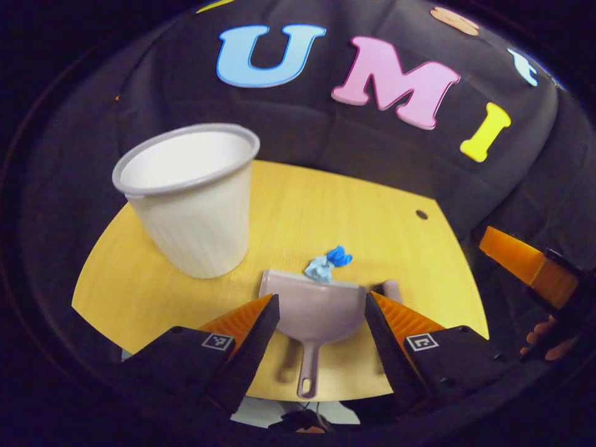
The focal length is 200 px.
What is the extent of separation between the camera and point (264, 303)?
0.131m

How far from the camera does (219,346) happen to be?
0.221 ft

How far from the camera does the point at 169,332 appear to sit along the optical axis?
7.0 cm

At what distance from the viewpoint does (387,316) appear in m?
0.098

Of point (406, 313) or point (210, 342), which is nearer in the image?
point (210, 342)

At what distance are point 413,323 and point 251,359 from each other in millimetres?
91

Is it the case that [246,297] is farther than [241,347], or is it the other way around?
[246,297]

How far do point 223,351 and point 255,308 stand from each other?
0.057m

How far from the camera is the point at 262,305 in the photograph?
0.416 feet

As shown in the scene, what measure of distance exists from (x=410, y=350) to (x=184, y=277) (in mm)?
318

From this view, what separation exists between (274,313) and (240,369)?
7.5cm

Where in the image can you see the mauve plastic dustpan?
[313, 308]

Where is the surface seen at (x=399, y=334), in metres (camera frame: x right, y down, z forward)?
(0.050, 0.065, 0.077)

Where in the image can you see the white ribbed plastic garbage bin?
(191, 195)

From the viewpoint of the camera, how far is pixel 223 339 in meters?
0.074

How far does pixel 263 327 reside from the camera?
0.350ft

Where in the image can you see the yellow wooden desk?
(128, 285)

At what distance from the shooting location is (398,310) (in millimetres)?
104

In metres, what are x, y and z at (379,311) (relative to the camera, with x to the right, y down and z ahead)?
(0.050, 0.063, 0.106)

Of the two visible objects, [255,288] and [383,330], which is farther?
[255,288]
